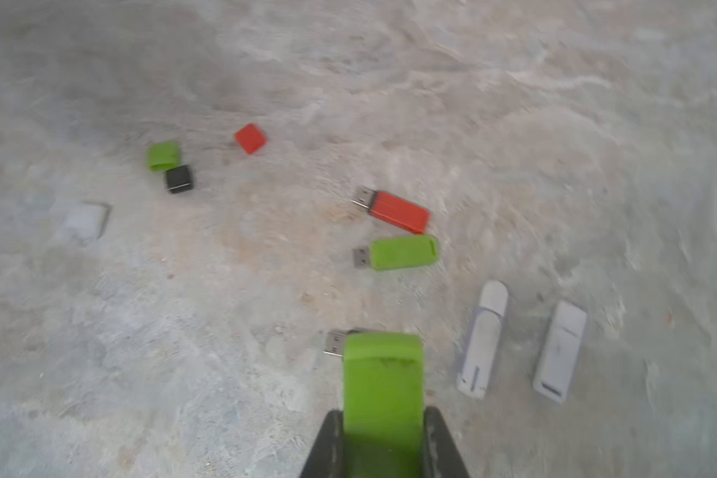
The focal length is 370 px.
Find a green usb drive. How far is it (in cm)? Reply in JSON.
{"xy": [402, 252], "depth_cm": 24.7}
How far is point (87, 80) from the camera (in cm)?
28.8
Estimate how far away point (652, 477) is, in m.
0.217
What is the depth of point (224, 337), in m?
0.229
